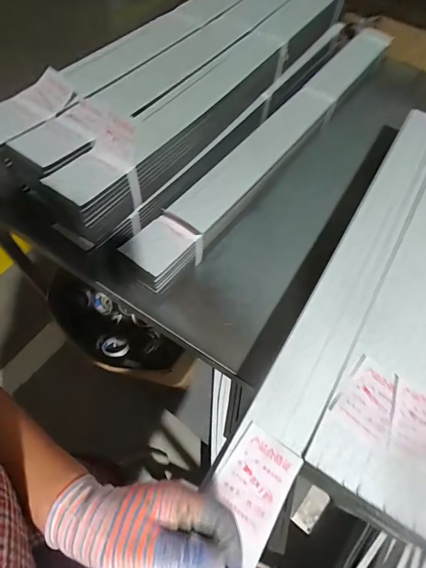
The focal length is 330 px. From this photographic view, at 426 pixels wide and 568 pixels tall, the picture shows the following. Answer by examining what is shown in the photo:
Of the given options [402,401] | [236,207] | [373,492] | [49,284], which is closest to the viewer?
[373,492]

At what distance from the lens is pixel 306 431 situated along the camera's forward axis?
0.43m

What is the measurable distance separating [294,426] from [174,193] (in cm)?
47.6

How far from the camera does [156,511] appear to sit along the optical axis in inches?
9.94

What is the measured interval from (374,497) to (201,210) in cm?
53.3

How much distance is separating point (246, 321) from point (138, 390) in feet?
2.63

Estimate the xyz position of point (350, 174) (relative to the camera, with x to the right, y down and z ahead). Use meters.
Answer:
(0.336, -0.266, 0.805)

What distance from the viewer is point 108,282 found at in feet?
1.96

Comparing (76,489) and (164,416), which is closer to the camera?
(76,489)

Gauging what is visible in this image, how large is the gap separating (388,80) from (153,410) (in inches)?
50.82

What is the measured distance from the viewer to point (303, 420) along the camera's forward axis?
1.427 ft

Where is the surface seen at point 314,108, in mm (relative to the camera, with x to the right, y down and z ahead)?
(234, -406, 763)

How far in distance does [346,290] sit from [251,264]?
18.9 centimetres

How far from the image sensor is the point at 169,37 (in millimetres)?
658

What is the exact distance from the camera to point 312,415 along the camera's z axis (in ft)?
1.44

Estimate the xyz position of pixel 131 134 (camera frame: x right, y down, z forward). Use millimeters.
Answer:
(-124, -226, 500)

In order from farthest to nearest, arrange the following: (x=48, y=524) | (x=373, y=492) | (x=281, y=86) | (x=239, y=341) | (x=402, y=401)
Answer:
(x=281, y=86)
(x=239, y=341)
(x=402, y=401)
(x=373, y=492)
(x=48, y=524)

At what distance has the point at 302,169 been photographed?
770 mm

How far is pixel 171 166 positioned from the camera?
61.4 cm

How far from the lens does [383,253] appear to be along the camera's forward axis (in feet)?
1.90

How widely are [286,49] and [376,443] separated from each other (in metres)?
0.83

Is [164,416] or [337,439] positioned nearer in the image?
[337,439]

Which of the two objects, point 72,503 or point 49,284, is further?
point 49,284
